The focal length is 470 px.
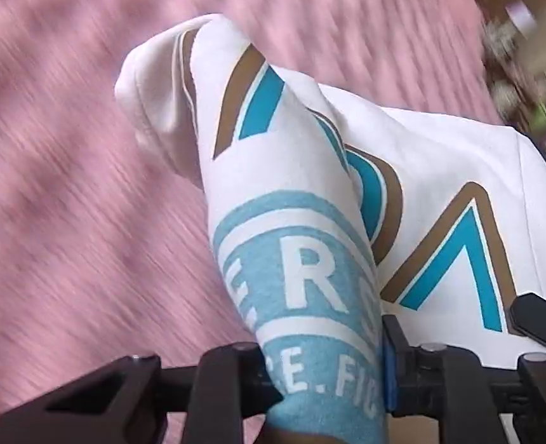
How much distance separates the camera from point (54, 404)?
7.7 centimetres

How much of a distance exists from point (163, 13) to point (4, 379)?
0.346 metres

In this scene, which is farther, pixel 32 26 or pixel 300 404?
pixel 32 26

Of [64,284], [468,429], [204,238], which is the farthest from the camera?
[204,238]

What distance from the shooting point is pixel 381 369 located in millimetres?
107

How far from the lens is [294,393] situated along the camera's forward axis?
0.096 metres

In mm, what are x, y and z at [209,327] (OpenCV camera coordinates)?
(-44, 70, 307)

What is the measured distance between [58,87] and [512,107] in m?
1.293

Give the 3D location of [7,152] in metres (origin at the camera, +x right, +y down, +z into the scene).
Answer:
(-0.168, -0.041, 0.259)

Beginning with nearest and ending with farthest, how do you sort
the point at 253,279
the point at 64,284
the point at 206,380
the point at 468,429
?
the point at 468,429, the point at 206,380, the point at 253,279, the point at 64,284

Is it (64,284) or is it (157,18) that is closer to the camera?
(64,284)

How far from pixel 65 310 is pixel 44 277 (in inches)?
0.92

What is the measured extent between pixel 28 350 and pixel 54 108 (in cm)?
16.0

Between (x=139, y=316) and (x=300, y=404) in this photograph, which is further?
(x=139, y=316)

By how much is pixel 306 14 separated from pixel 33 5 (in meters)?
0.391

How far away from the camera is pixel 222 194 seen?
129mm

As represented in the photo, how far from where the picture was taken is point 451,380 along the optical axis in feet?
0.271

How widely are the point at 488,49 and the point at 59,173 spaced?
1425 mm

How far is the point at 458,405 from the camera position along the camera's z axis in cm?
7.3

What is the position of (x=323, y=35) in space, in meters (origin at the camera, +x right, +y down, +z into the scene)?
(0.063, -0.250, 0.598)

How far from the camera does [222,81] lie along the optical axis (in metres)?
0.143

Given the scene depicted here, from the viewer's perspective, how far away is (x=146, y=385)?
87 millimetres

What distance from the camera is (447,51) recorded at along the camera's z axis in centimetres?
99.4
